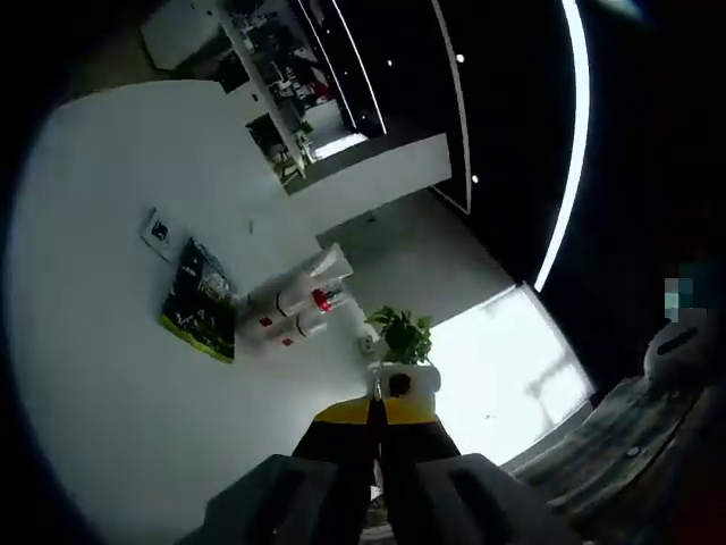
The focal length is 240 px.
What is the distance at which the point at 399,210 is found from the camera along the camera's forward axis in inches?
143.07

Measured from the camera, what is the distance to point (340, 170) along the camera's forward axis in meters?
2.469

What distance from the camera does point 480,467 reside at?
0.049 m

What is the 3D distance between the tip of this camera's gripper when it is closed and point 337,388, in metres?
0.511

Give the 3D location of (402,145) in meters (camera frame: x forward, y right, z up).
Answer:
(2.455, 0.339, 1.651)

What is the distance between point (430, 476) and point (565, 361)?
3.041 metres

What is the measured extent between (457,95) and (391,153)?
1.064 metres

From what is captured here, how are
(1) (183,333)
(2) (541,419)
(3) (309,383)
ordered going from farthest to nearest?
(2) (541,419), (3) (309,383), (1) (183,333)

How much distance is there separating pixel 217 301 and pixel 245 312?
4.5cm

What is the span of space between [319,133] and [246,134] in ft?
15.764

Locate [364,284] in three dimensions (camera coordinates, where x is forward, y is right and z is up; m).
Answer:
(3.104, -0.111, 0.028)

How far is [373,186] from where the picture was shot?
2754 mm

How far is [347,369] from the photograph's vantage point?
75.0 cm

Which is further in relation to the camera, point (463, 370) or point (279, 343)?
point (463, 370)

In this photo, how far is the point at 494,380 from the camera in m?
2.171

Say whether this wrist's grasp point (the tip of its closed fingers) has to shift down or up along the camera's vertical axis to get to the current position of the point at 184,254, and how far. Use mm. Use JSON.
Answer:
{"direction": "up", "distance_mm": 91}

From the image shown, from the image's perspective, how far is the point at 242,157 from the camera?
566mm

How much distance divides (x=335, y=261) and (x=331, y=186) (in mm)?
2551

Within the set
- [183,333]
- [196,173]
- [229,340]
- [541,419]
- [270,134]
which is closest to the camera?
[183,333]

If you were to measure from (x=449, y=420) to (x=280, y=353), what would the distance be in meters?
2.301

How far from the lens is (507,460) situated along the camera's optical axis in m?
1.683

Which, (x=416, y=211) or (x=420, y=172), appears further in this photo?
(x=416, y=211)

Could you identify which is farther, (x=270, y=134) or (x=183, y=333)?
(x=270, y=134)

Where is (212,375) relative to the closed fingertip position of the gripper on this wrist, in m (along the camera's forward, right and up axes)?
(0.087, -0.178, -0.049)

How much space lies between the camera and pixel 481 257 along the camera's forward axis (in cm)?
294.3

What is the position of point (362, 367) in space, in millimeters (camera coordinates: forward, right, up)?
(952, -45, -333)

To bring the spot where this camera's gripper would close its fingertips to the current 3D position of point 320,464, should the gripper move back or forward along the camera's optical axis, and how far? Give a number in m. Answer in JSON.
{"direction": "back", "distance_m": 0.070}
